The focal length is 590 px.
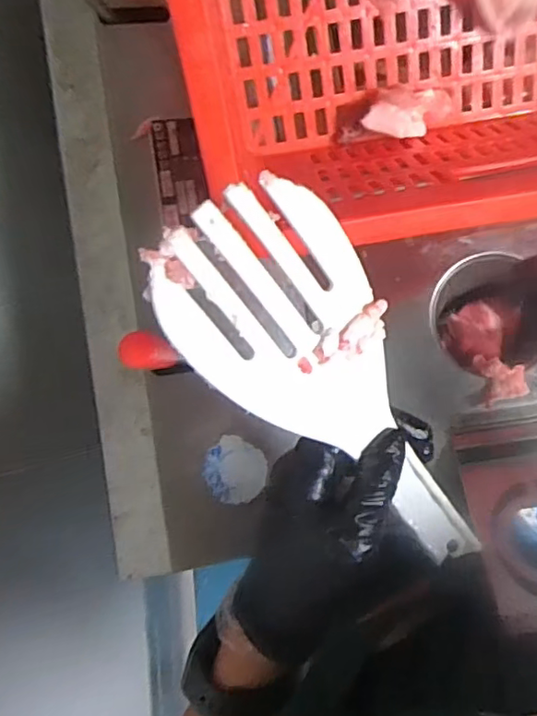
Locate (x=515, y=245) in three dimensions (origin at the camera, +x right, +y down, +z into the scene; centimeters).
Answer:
(21.7, -9.8, 49.1)

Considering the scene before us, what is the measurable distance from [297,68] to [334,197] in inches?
5.69

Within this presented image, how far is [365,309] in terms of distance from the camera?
0.887 feet

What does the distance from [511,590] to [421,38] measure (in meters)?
0.430

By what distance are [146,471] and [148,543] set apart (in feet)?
0.194

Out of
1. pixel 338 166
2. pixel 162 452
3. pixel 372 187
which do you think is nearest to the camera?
pixel 372 187

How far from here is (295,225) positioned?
0.841ft

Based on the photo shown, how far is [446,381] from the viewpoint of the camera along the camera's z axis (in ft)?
1.691

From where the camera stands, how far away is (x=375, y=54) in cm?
45.8

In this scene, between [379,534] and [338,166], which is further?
[338,166]

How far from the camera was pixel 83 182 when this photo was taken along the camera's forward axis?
512mm

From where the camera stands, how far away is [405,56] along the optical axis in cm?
46.1

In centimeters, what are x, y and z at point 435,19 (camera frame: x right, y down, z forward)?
(13.4, -26.7, 44.9)

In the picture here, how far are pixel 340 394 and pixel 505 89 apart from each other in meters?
0.356

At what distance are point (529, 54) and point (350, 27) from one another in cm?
15.3

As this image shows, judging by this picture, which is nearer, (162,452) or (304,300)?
(304,300)

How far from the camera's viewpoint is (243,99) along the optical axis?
0.473 m

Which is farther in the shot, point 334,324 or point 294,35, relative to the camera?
point 294,35

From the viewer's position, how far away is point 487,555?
441mm

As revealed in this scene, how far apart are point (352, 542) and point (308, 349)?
0.316 feet

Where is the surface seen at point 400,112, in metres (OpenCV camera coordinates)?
(0.105, -0.192, 0.447)

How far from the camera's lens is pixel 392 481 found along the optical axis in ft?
0.954

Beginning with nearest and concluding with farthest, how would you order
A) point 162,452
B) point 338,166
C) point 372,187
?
point 372,187, point 338,166, point 162,452
